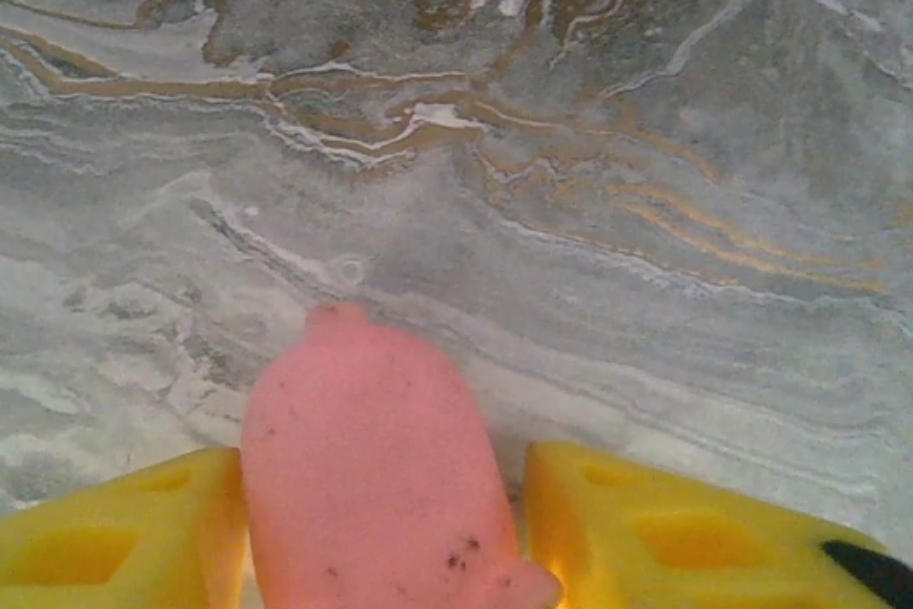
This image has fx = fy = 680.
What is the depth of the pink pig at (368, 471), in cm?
7.7
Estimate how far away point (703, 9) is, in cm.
10.8
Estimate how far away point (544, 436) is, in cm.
9.7
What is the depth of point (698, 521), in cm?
6.9
